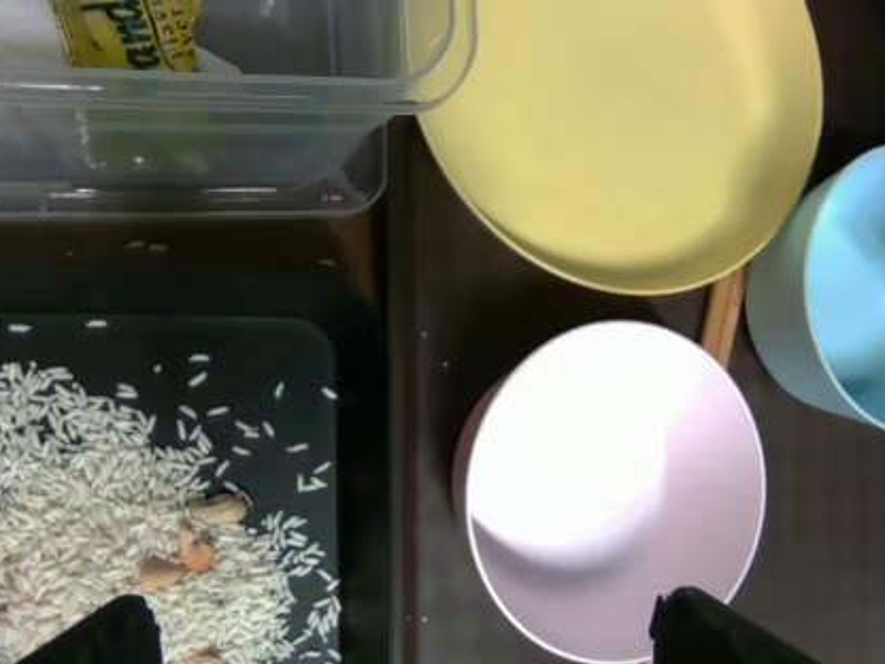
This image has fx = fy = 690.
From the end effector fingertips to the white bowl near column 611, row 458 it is 21.2 cm.
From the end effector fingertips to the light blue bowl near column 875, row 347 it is 31.8 cm.
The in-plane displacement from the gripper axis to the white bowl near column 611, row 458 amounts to 8.8 cm right and 8.2 cm down.
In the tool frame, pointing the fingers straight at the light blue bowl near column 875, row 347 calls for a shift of 22.0 cm right and 5.3 cm down.
